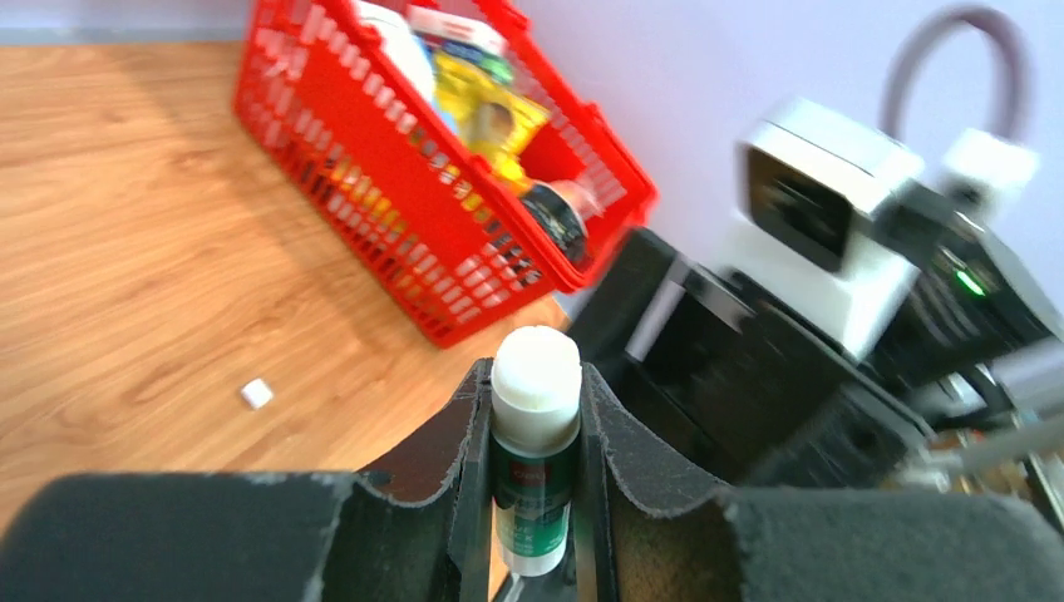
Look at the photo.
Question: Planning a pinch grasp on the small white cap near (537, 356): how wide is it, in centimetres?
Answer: 1.7 centimetres.

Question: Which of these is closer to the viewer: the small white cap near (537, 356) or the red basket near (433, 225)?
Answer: The small white cap.

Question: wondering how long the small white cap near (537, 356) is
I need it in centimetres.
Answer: 2.5 centimetres.

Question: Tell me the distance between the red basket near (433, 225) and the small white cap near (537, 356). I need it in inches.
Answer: 18.8 inches.

